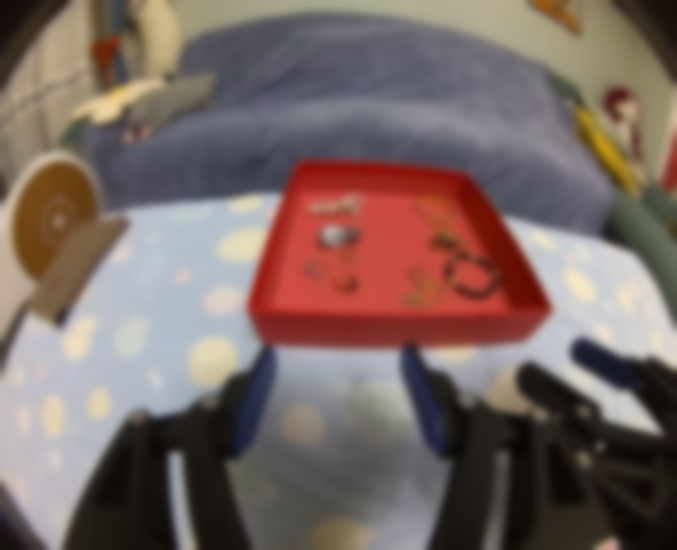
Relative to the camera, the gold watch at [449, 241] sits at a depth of 0.273 m.
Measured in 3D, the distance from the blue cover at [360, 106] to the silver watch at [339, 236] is 0.717 m.
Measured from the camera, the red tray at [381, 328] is 0.178 m away.
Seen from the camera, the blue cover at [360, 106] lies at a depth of 0.734 m.
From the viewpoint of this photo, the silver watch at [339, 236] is 0.275 m away.
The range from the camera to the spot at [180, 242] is 0.284 m.
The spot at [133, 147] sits 0.659 m from the camera.
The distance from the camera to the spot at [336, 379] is 0.186 m.
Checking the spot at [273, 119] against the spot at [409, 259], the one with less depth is the spot at [409, 259].
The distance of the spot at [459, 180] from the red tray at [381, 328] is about 0.273 m.
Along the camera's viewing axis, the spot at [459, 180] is 0.327 m out.
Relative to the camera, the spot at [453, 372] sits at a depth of 0.188 m.
